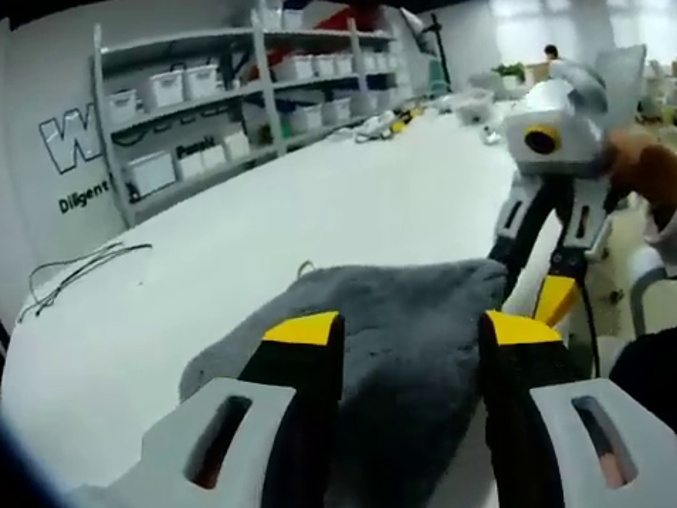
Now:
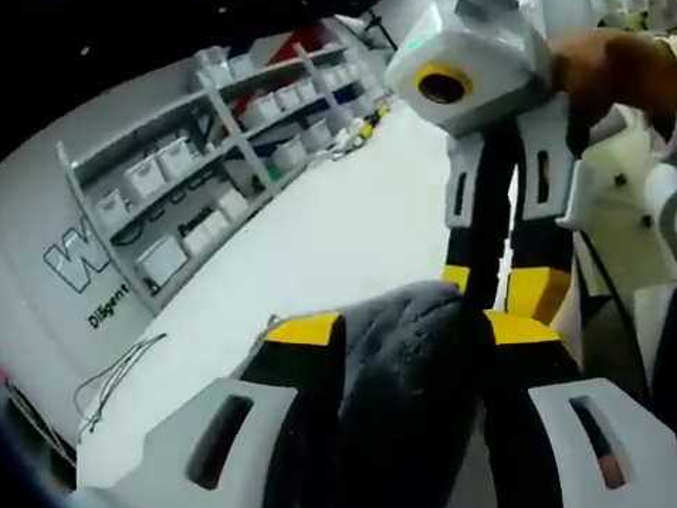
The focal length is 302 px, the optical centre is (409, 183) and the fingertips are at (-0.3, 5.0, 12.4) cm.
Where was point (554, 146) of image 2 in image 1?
[594, 205]
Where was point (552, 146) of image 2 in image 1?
[593, 205]
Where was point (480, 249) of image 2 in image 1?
[515, 255]
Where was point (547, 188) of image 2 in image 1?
[584, 229]
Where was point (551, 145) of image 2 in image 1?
[593, 203]
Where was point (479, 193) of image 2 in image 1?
[526, 218]
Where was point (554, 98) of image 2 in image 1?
[604, 174]
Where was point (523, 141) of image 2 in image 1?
[574, 195]
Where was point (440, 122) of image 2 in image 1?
[521, 161]
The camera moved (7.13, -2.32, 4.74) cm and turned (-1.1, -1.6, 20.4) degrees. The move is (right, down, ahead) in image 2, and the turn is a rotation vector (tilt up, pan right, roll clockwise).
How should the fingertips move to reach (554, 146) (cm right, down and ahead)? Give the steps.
In image 1: (594, 205)
Lens distortion: too large to triangulate
Depth ≈ 13.0 cm
Right of the camera ≈ 6.8 cm
Down from the camera ≈ -1.7 cm
Offset = (right, down, depth) - fingertips = (6.8, -1.7, 13.0) - (-0.3, 5.0, 12.4) = (7.1, -6.7, 0.6) cm
Is that point where the fingertips would close? no
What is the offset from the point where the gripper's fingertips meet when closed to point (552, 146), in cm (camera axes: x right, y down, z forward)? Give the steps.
In image 1: (593, 205)
Lens distortion: too large to triangulate
Depth ≈ 13.0 cm
Right of the camera ≈ 6.7 cm
Down from the camera ≈ -1.7 cm
Offset = (right, down, depth) - fingertips = (6.7, -1.7, 13.0) - (-0.3, 5.0, 12.4) = (7.0, -6.7, 0.6) cm
Is that point where the fingertips would close? no
